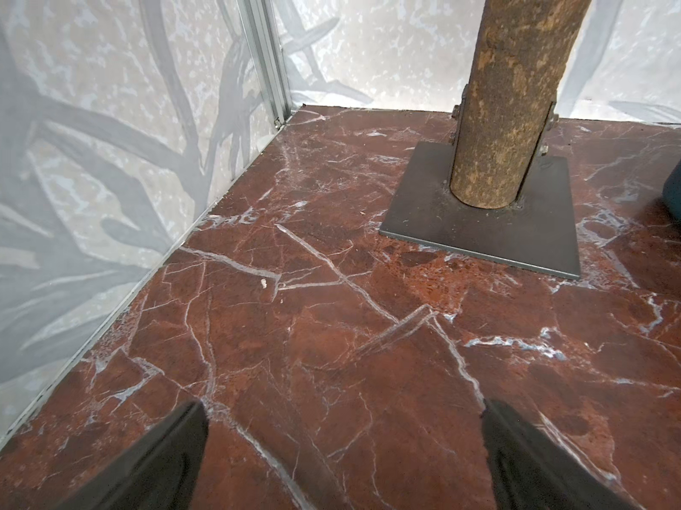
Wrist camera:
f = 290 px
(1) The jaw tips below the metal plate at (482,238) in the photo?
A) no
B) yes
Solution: B) yes
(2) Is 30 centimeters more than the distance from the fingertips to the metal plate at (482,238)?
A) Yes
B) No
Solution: A) Yes
